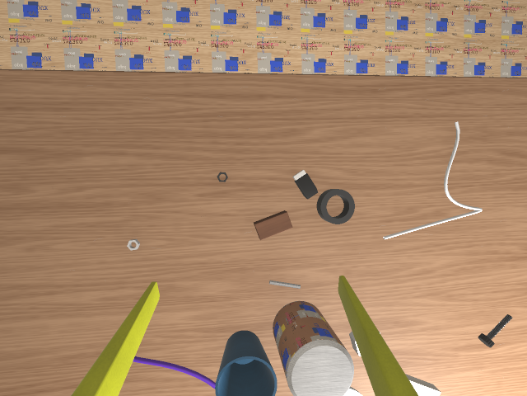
Prompt: The cup near 245,370 is the target. How far do I shift sideways and vertically to align, in inches?
Response: left: 0.5 and down: 10.1

Prompt: The can near 311,352 is the target. How far do I shift sideways and vertically to align, in inches?
Response: right: 2.4 and down: 6.1

Prompt: Quick one: lateral offset from the jaws to the driver bit near 285,284, in inches?
Response: right: 1.7

Prompt: How far would the fingers have to move in a straight line to touch the nut near 130,246, in inches? Just the number.
Response: 10.6

Prompt: Are my fingertips within 5 inches of the point at 278,339?
Response: no

